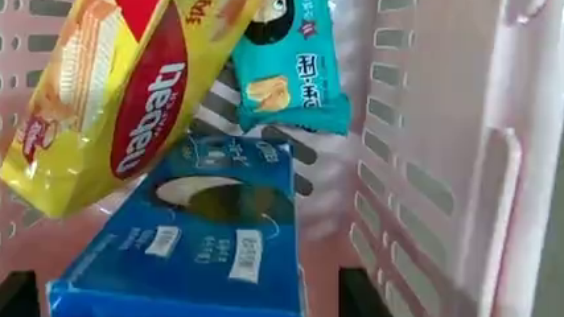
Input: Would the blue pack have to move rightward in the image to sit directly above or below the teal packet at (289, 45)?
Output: yes
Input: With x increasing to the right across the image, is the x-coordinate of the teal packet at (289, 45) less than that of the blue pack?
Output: no
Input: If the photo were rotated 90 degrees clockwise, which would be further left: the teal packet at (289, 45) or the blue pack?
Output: the blue pack
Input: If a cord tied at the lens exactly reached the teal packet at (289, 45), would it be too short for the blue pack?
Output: no
